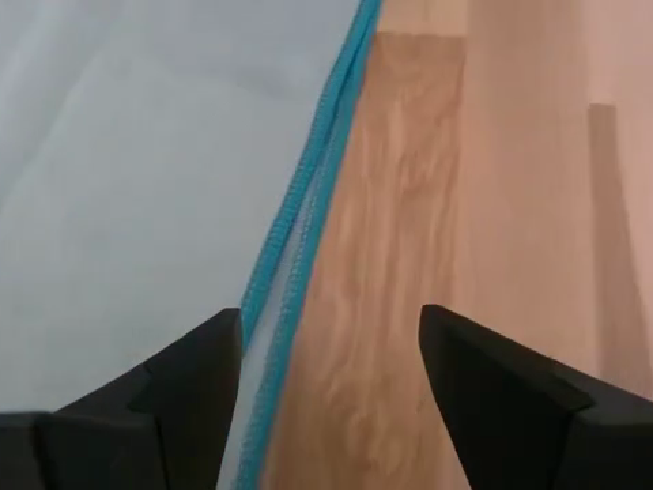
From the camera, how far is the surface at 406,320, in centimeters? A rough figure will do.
About 14cm from the camera.

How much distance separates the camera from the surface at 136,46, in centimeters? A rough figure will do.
It's roughly 18cm from the lens.

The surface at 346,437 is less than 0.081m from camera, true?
No

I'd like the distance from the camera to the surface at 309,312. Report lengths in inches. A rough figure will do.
Looks like 6in.

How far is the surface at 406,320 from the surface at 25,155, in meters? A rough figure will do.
I get 0.15m.

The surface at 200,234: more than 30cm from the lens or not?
No

